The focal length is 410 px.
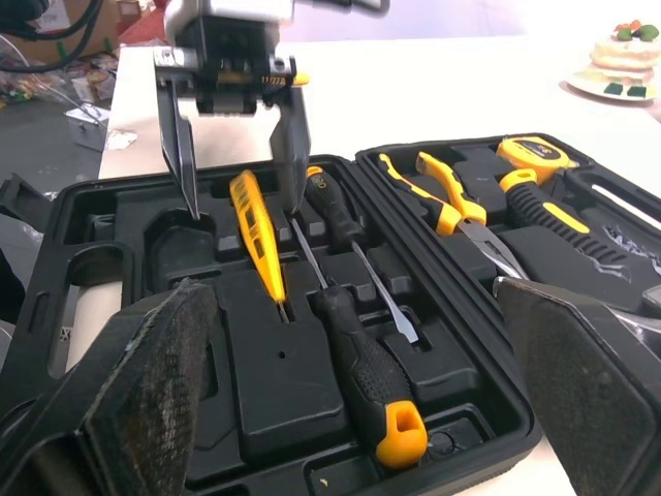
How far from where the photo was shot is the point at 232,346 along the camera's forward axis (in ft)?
0.572

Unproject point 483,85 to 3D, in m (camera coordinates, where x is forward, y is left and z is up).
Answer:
(0.552, -0.213, 0.228)

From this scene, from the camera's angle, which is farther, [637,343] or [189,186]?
[189,186]

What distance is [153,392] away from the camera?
64 millimetres

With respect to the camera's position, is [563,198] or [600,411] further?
[563,198]

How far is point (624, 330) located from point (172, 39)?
0.236 m

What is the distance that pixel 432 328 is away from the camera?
0.187 metres

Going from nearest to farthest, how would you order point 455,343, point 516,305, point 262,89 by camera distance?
point 516,305
point 455,343
point 262,89

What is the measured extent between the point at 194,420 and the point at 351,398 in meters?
0.087

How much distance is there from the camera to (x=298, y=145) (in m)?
0.236

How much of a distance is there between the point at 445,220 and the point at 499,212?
47mm

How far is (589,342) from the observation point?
0.066 meters

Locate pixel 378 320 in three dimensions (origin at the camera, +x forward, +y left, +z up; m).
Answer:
(0.201, -0.025, -0.034)

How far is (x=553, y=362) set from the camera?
7.7cm

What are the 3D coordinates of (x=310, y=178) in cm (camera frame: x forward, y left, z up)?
(27.6, 1.2, 4.9)

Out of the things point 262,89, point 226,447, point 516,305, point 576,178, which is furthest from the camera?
point 576,178

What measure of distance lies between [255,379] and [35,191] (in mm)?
174

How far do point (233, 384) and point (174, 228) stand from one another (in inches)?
4.89

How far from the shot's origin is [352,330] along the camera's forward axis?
179 millimetres

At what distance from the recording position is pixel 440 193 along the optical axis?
278 millimetres

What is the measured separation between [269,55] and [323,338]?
5.97 inches

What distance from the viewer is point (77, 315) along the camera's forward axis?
0.654ft

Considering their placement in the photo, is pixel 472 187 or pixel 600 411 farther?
pixel 472 187
